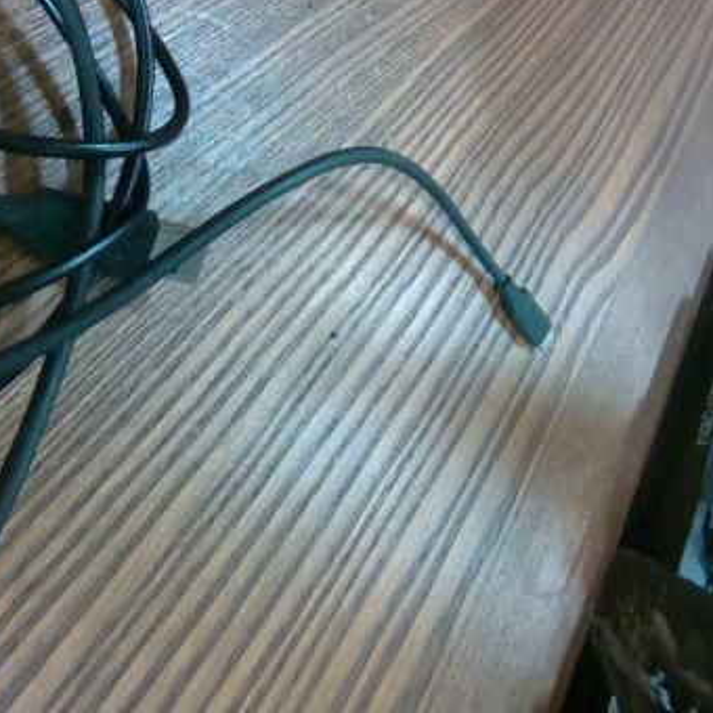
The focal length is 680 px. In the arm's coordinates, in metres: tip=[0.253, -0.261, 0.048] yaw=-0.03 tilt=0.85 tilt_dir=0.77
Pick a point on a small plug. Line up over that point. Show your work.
Small plug: pixel (525, 315)
Going straight down, the gripper lands at: (87, 518)
Offset right in the picture ≈ 0.173 m
Offset up in the picture ≈ 0.061 m
Picture right, in the arm's axes = (cos(yaw), sin(yaw)) = (cos(-0.03), sin(-0.03)) = (1.000, -0.030)
Picture up, in the arm's axes = (-sin(yaw), cos(yaw)) = (0.030, 1.000)
Move = offset right × picture right + offset up × picture up = 0.173 × (1.000, -0.030) + 0.061 × (0.030, 1.000) = (0.175, 0.056) m
Goal = tip + move = (0.253, -0.261) + (0.175, 0.056) = (0.428, -0.205) m
Length of the move = √(0.175² + 0.056²) = 0.184 m
Lined up before the move (within 0.02 m)? 0.184 ≥ 0.02, so no
